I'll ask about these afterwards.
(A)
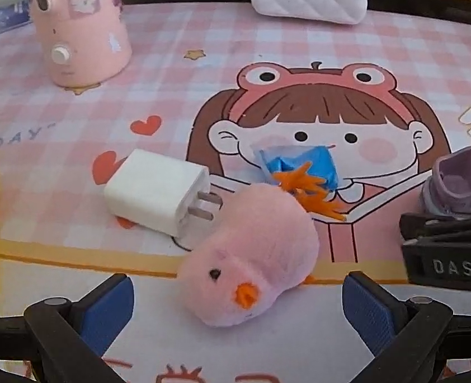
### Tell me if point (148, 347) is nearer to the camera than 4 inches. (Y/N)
N

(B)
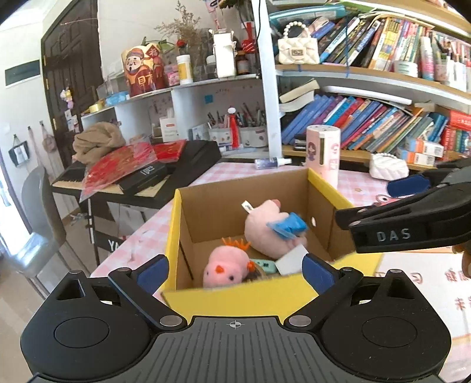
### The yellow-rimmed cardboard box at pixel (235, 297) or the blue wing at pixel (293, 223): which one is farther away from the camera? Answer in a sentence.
I think the blue wing.

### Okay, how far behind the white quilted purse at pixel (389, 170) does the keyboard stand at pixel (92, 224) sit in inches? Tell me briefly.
Something like 23.8 inches.

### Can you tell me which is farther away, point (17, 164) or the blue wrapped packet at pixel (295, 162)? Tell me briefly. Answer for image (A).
Point (17, 164), by depth.

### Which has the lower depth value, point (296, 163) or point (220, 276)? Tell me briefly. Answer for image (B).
Looks like point (220, 276).

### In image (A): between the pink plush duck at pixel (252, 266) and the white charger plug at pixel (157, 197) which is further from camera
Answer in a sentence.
The white charger plug is the more distant one.

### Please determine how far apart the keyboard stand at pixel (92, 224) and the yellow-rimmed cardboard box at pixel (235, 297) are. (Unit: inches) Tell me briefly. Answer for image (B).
Just about 49.8 inches.

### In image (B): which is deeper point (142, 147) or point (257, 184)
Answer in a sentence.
Point (142, 147) is the more distant one.

